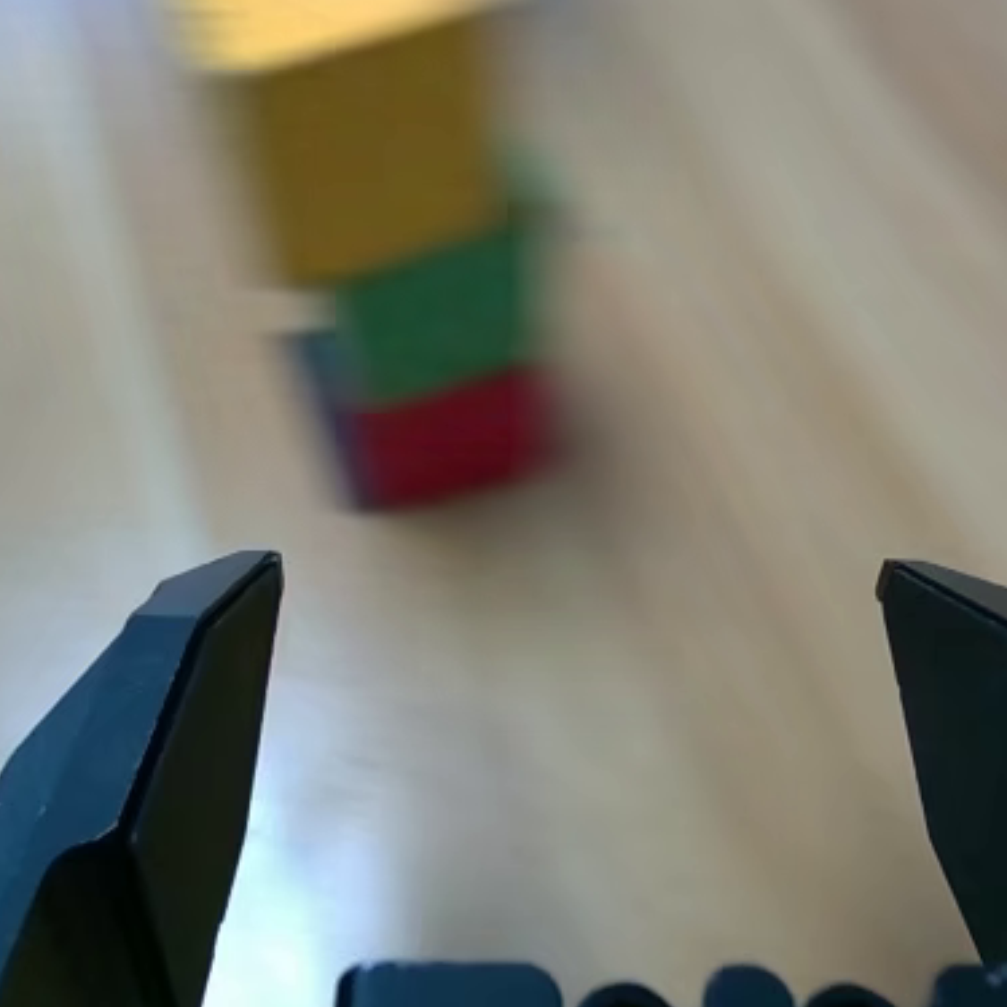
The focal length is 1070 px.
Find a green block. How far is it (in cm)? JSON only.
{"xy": [439, 320], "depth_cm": 18.1}
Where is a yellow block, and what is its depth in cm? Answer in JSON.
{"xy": [337, 12], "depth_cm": 13.4}
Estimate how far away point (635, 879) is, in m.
0.192
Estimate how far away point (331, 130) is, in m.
0.142
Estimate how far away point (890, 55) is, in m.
0.300
